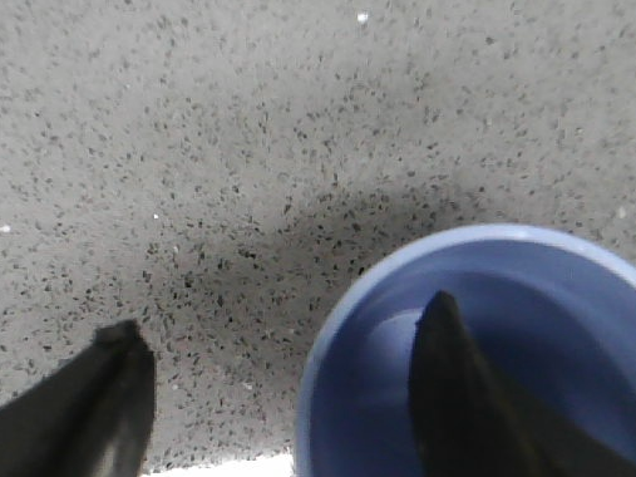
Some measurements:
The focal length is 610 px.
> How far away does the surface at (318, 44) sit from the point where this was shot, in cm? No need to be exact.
About 24 cm
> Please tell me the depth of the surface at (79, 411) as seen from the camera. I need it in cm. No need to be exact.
About 8 cm
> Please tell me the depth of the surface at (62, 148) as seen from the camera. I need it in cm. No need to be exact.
About 24 cm
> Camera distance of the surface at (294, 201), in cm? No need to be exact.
About 23 cm
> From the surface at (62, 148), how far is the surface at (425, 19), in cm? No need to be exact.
About 15 cm
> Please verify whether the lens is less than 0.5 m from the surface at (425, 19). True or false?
True
